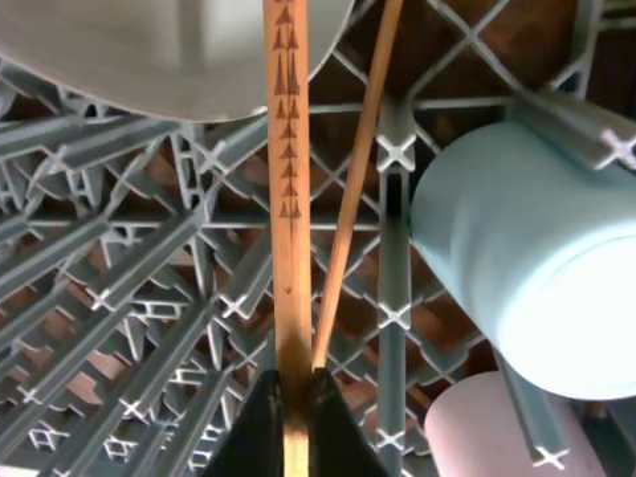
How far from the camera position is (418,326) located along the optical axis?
23.6cm

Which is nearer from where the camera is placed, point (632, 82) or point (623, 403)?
point (632, 82)

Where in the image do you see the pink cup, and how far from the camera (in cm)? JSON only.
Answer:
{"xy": [472, 424], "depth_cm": 21.0}

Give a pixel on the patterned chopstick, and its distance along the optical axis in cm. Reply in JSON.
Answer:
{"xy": [284, 199], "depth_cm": 8.2}

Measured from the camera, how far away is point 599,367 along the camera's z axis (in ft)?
0.382

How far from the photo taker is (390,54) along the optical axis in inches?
6.84

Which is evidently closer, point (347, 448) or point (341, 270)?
point (347, 448)

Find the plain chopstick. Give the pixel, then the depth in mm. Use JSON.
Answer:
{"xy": [355, 174], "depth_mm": 176}

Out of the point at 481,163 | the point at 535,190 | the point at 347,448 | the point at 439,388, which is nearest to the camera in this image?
the point at 347,448

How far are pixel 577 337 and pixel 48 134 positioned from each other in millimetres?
235

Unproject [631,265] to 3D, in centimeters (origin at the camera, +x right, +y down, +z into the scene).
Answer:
(7.3, 0.6, 10.3)

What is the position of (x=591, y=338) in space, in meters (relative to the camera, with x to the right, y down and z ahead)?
(0.070, 0.026, 0.112)

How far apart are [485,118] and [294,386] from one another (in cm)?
14.6

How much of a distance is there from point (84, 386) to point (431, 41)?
11.81 inches

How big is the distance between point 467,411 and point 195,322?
0.146m

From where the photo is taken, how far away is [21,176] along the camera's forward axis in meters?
0.230

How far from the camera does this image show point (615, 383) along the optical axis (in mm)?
118

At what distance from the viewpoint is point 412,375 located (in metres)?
0.241

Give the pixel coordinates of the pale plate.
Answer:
(142, 54)

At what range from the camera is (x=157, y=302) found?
24.7 cm

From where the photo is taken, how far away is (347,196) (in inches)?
6.98

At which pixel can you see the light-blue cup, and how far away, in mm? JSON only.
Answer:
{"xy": [551, 266], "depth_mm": 105}
